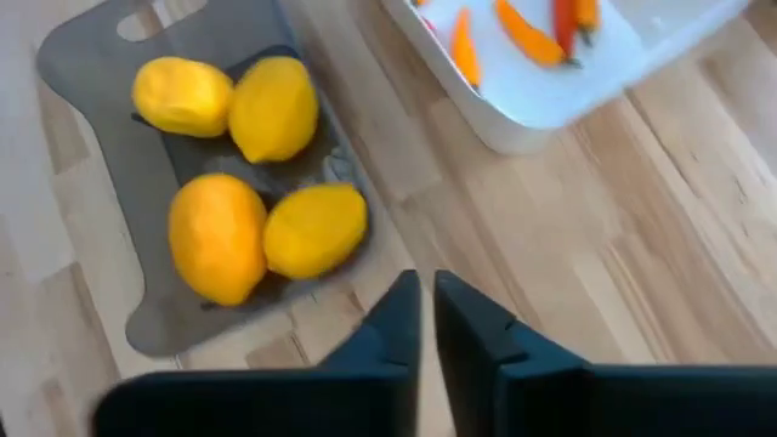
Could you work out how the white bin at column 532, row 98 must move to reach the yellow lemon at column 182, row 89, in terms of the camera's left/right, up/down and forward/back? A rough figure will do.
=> left 22 cm; up 0 cm; back 2 cm
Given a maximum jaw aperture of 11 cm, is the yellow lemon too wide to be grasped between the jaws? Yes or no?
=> no
